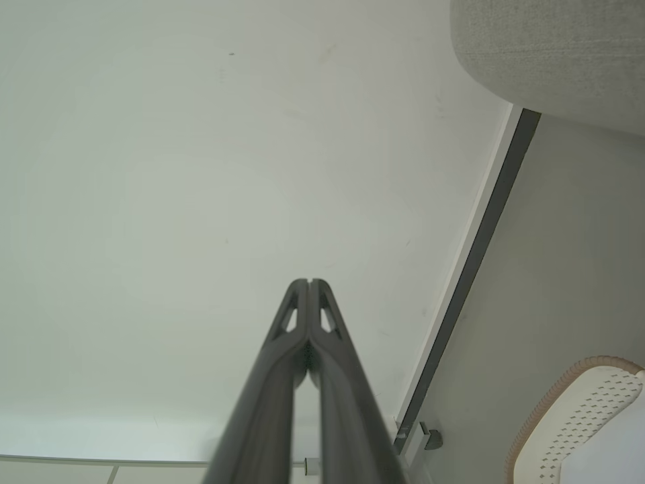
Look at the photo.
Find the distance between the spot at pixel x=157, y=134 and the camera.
61.3 cm
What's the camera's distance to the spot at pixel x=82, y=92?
56.9 cm
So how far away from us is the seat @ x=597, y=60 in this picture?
20.4 cm
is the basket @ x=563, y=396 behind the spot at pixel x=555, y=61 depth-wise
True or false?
True
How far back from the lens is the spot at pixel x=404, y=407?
103.5 cm
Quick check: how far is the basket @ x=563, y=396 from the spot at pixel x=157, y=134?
76.1 cm
